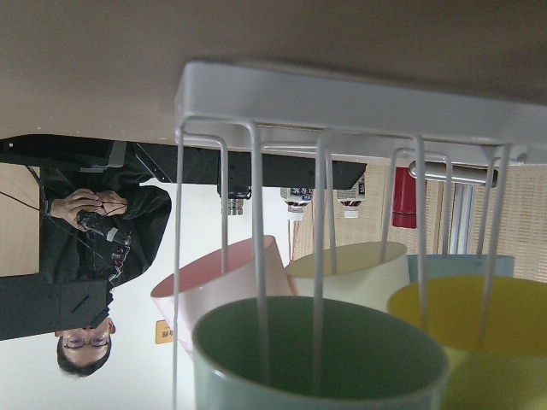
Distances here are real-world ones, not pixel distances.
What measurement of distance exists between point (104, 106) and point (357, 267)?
0.163 meters

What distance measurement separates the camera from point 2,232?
879 mm

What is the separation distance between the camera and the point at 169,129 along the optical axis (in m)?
0.299

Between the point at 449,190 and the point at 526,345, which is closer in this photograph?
the point at 526,345

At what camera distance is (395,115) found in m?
0.123

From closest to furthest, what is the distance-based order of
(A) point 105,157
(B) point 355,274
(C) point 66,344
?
(B) point 355,274, (A) point 105,157, (C) point 66,344

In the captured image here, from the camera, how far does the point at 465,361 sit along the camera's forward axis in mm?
130

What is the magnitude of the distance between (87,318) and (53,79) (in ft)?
3.293

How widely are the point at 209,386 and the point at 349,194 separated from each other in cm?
76.5

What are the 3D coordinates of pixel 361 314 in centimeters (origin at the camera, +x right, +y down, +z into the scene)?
(3.4, 4.1, 15.3)

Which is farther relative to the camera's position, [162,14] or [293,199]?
[293,199]

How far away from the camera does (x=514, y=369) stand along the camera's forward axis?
0.123m

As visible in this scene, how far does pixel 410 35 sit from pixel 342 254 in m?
0.189

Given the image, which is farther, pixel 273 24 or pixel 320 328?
pixel 320 328

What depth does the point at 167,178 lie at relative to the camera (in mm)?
492

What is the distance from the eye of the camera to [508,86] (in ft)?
0.394

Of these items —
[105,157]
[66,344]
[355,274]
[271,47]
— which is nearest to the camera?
[271,47]

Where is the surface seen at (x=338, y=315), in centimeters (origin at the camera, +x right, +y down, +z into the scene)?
(2.5, 4.3, 15.8)

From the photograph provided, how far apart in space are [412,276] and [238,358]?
131 mm

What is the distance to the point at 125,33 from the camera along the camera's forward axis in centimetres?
9.1

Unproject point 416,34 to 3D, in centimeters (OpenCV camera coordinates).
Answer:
(3.0, -3.6, 8.2)

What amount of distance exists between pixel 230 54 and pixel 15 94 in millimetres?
133

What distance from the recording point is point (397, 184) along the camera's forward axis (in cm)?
81.7
